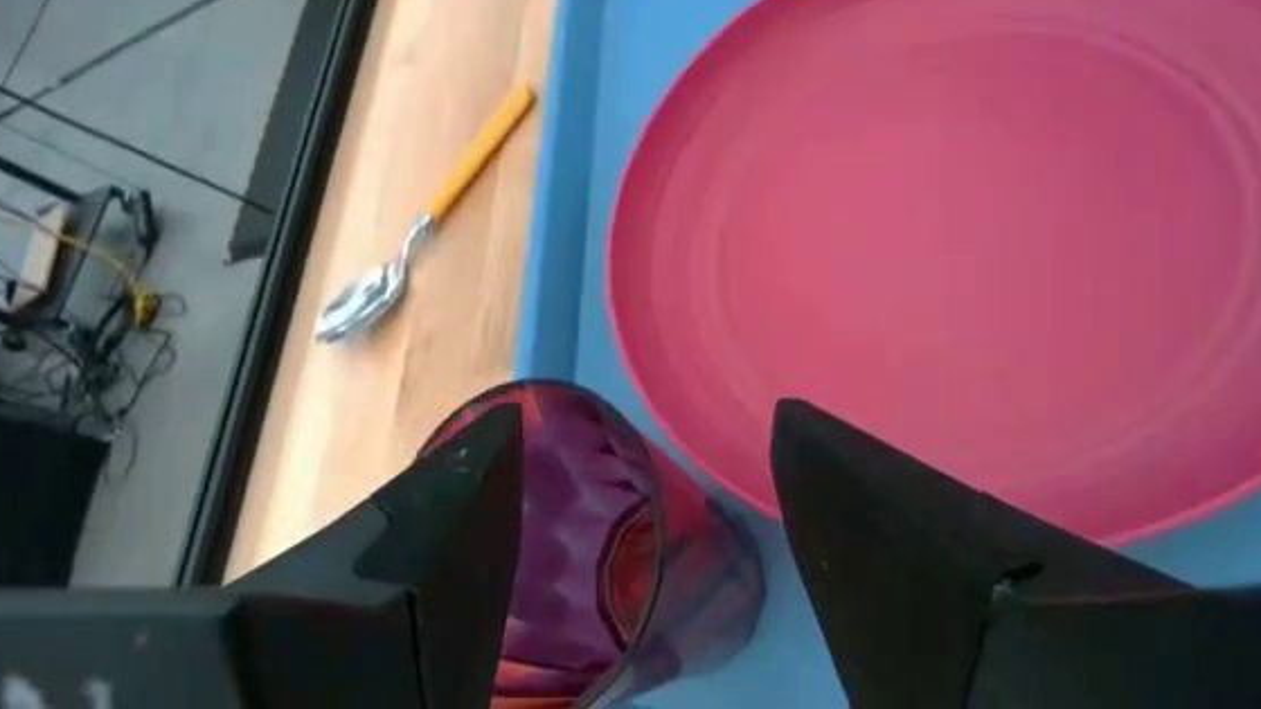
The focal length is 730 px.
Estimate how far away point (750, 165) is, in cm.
32.0
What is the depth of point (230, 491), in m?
0.429
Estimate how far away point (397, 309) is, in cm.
42.8
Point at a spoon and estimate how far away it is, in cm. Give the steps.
Location: (370, 295)
Edge pixels: (328, 343), (528, 111)
Span in the image = sqrt((528 - 328)^2 + (343 - 111)^2) = 306 px
Physical span ≈ 18.0 cm
Distance from the camera = focal length * physical span / span in the image = 730 * 18.0 / 306 = 42.9 cm
